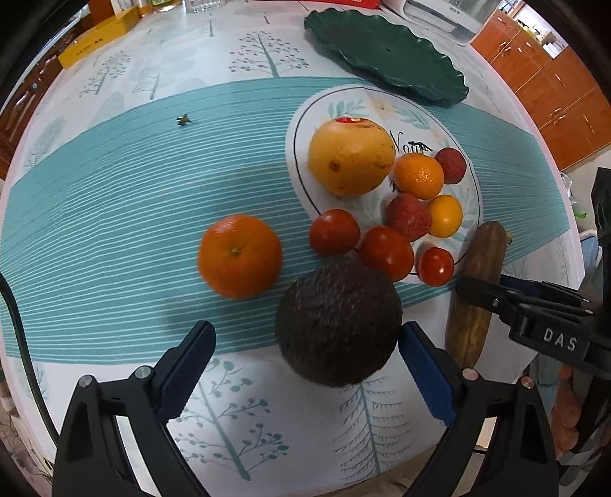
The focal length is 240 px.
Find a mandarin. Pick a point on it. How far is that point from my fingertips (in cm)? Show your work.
Where the fingertips would meet: pixel (303, 320), depth ~ 13.1 cm
Mandarin: pixel (241, 254), depth ~ 10.9 cm
Ahead = object depth - fingertip depth = 10.9 - 13.1 = -2.2 cm
Right of the fingertips ~ -3.0 cm
Down from the fingertips ~ -3.7 cm
Straight-line distance = sqrt(ahead**2 + right**2 + down**2) = sqrt((-2.2)**2 + (-3.0)**2 + (-3.7)**2) = 5.2 cm
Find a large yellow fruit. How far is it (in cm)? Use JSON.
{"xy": [351, 157], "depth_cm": 11.8}
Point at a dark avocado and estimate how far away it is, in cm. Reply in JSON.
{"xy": [338, 325], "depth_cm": 8.6}
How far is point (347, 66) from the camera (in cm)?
19.8
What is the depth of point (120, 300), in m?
0.126
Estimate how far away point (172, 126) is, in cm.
15.4
